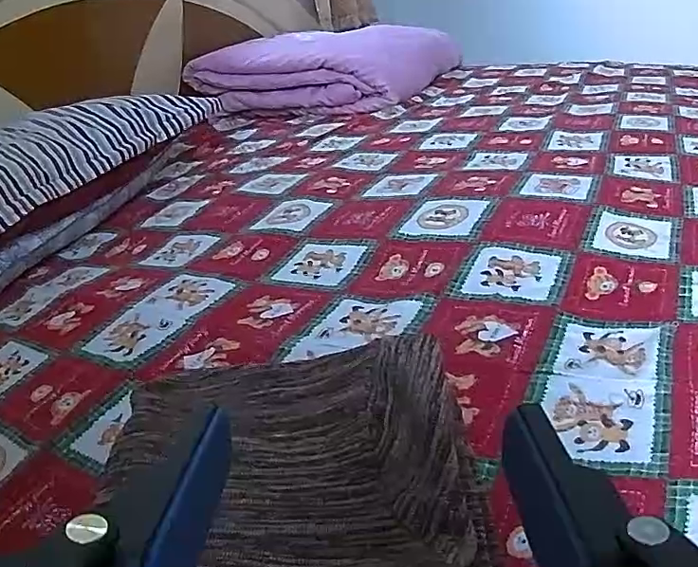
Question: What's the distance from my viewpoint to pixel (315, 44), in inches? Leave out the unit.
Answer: 47.6

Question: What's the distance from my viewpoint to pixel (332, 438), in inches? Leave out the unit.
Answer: 11.7

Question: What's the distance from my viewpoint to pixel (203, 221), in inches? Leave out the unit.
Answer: 28.4

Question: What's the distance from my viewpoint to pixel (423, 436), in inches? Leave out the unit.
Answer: 10.9

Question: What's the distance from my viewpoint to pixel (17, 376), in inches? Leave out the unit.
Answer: 17.9

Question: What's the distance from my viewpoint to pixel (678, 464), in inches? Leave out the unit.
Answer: 10.9

